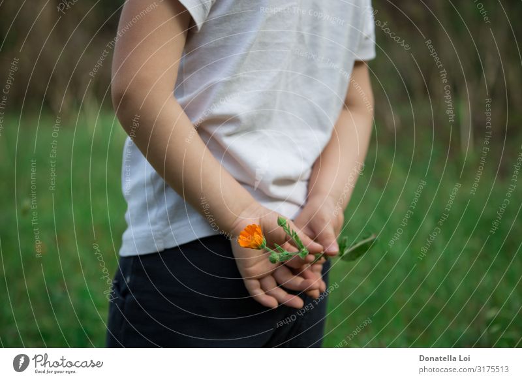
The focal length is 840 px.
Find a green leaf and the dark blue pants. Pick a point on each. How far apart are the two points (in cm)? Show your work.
Green leaf: at (355, 247), depth ≈ 93.8 cm
Dark blue pants: at (201, 303), depth ≈ 86.3 cm
Gap across the image ≈ 17.6 cm
Depth gap = 93.8 - 86.3 = 7.5 cm
Straight-line distance = √(gap across the image² + depth gap²) = √(17.6² + 7.5²) = 19.1 cm
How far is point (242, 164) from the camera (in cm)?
84.5
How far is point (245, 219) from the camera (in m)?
0.831
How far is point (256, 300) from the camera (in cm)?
87.1
